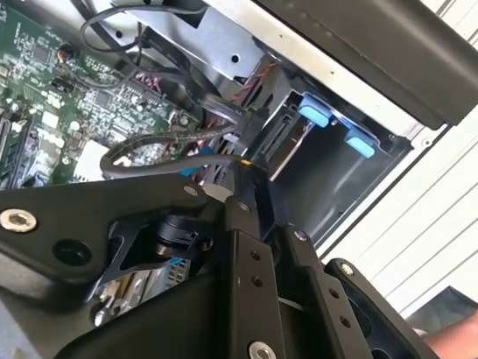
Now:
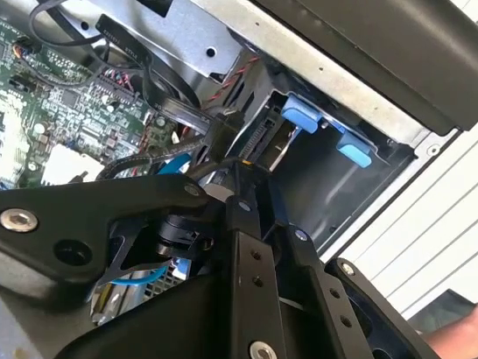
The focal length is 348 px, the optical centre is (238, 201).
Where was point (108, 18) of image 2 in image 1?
[151, 30]
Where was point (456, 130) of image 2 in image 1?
[446, 125]
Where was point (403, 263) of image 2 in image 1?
[406, 258]
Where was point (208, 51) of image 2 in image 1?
[233, 57]
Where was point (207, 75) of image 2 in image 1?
[231, 78]
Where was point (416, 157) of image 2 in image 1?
[412, 148]
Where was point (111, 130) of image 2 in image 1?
[139, 127]
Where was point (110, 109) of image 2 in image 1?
[139, 108]
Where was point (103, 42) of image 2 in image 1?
[136, 49]
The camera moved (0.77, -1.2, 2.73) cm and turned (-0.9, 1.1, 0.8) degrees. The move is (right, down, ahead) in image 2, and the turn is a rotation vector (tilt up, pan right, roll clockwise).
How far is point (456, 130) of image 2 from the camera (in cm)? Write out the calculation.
Match in image 1: (446, 125)
Lens distortion: small
Without the rotation = (446, 125) rotated by (0.9, -1.1, -0.8) degrees = (437, 117)
Disparity in x = 437 − 456 = -19 px
Pixels from centre = 437 − 238 = 199 px
Depth = (focal length × move right − pixels from centre × move ahead) ÷ disparity = (348 × 0.77 − 199 × 2.73) ÷ (-19) = (267.96 − 543.27) ÷ (-19) = -275.31 ÷ (-19) = 14.5 cm
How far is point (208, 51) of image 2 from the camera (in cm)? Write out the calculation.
Match in image 1: (233, 57)
Lens distortion: small
Without the rotation = (233, 57) rotated by (0.9, -1.1, -0.8) degrees = (224, 51)
Disparity in x = 224 − 208 = 16 px
Pixels from centre = 224 − 238 = -14 px
Depth = (focal length × move right − pixels from centre × move ahead) ÷ disparity = (348 × 0.77 − (-14) × 2.73) ÷ 16 = (267.96 − (-38.22)) ÷ 16 = 306.18 ÷ 16 = 19.1 cm
